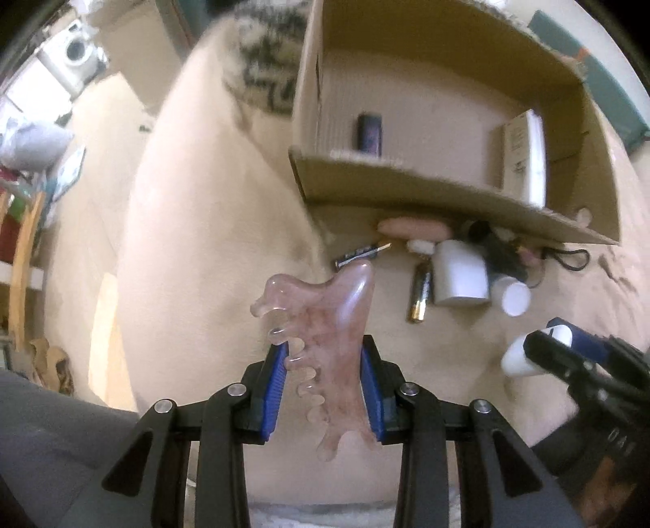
Checking: how far is pixel 497,109 from my camera right now? Answer in centimeters. Tell me briefly. -> About 18.2 centimetres.
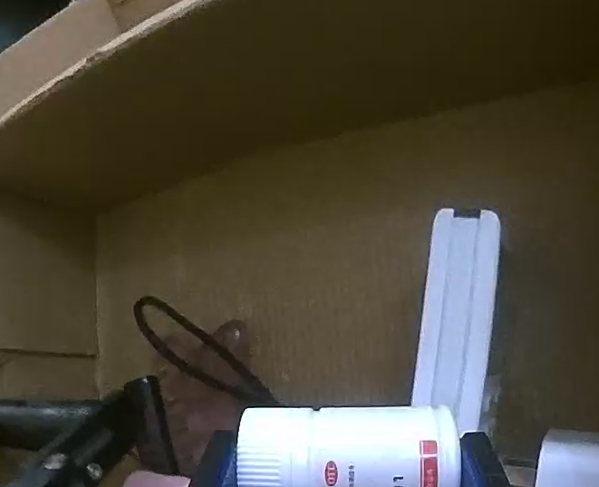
Checking: how far is pixel 65,362 from my camera right now? Answer in centimeters. Tell me briefly. -> About 27.6 centimetres.
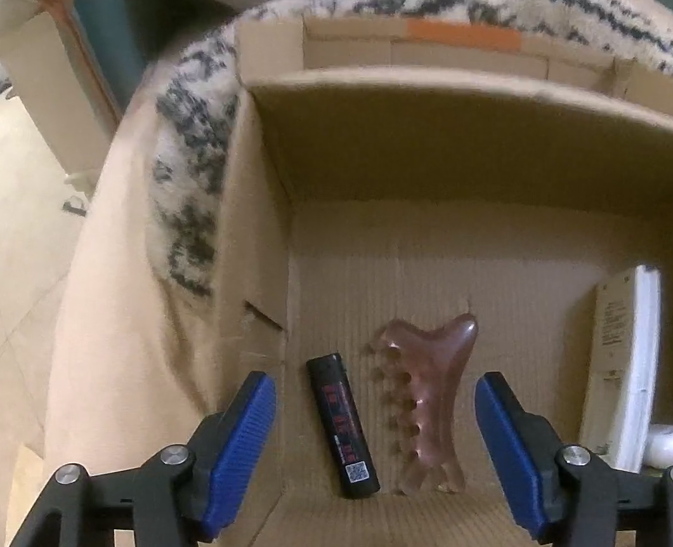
Checking: how far is pixel 439,150 from my camera right now? Answer in centimeters. Tell me briefly. -> About 18.4 centimetres.
